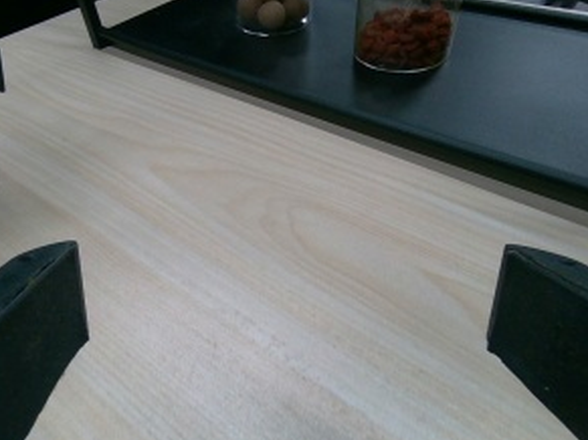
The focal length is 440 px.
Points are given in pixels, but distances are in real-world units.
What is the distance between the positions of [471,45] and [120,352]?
31.0 centimetres

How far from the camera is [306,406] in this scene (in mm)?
153

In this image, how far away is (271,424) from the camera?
0.485 ft

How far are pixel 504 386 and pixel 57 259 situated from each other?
151 millimetres

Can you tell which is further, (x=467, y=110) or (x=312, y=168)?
(x=467, y=110)

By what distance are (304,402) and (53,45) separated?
0.39 meters

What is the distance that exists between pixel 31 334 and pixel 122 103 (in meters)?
0.27

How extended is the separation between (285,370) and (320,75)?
0.702 feet

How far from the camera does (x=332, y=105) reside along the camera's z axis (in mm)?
268

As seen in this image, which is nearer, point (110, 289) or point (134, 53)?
point (110, 289)

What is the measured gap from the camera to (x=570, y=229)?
0.21 m

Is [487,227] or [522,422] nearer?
[522,422]

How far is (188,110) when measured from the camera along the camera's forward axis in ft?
0.97

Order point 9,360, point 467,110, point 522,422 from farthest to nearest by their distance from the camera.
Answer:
1. point 467,110
2. point 522,422
3. point 9,360

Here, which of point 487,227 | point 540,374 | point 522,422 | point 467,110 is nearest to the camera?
point 540,374

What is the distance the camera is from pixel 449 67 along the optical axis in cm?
31.0

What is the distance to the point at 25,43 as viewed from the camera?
0.39m

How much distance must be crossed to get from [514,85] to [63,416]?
11.89 inches

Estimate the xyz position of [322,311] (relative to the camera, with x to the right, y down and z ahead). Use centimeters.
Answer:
(1.1, 3.7, 18.0)

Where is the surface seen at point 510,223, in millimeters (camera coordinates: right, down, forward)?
(100, 2, 217)

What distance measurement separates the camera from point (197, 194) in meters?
0.23

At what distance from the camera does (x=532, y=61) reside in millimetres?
311

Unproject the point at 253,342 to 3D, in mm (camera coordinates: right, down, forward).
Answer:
(-16, 48, 170)
